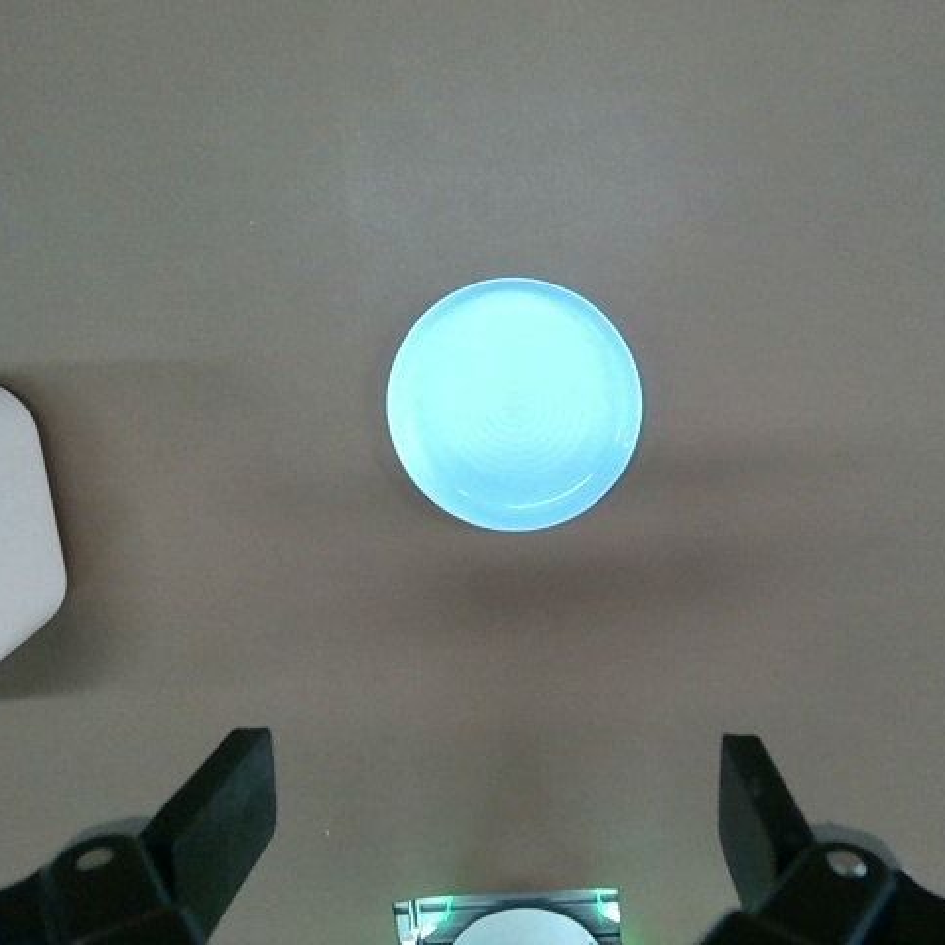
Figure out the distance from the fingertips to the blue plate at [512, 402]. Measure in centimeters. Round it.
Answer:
42 cm
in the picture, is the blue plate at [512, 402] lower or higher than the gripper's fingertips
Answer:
higher
